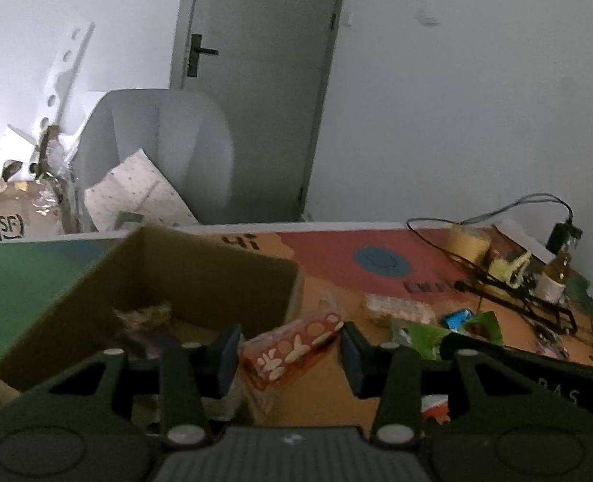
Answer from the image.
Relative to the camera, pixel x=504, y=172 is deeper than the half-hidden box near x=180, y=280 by 59.6 cm.
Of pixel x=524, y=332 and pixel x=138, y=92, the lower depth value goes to pixel x=524, y=332.
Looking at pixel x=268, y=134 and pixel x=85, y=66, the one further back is pixel x=268, y=134.
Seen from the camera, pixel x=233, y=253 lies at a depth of 30.3 cm.
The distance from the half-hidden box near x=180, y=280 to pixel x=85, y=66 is 171.5 cm.
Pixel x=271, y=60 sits 177.1 cm from the camera.
